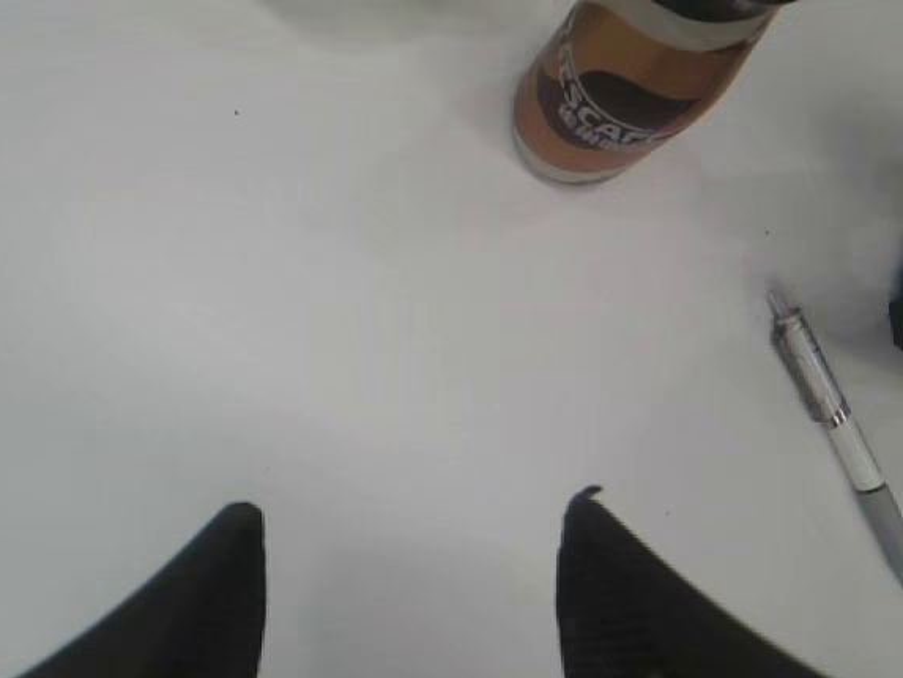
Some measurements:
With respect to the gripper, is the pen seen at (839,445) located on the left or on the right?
Right.
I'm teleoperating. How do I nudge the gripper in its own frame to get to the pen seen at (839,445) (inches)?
7.3 in right, 3.4 in down and 7.9 in forward.
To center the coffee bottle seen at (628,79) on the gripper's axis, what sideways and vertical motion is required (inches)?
2.7 in right and 2.5 in up.
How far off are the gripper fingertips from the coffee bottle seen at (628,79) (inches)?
Around 7.3 in.
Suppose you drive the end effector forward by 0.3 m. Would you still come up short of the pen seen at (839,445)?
No.
